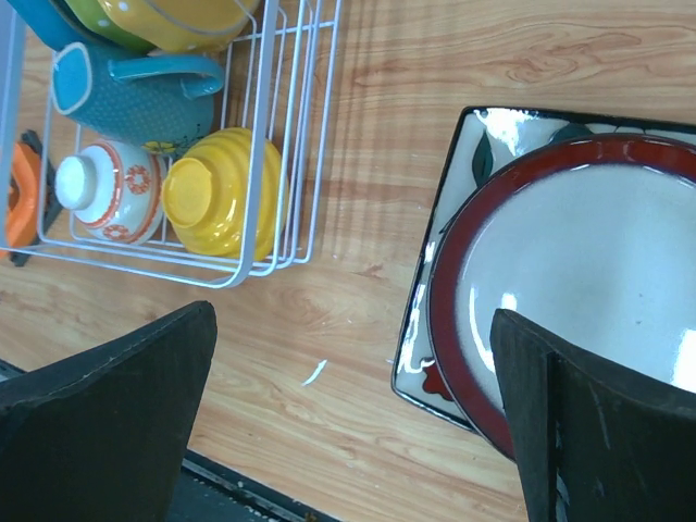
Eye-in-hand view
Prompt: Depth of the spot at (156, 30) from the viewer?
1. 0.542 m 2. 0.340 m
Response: 2

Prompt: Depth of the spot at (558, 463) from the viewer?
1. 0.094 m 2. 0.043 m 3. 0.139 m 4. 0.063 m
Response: 1

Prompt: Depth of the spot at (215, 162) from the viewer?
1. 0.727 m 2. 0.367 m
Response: 2

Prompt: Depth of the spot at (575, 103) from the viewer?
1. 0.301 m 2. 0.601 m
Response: 1

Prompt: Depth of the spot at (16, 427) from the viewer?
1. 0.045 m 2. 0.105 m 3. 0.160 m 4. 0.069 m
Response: 4

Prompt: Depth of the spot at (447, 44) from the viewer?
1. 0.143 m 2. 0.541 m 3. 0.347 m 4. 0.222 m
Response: 3

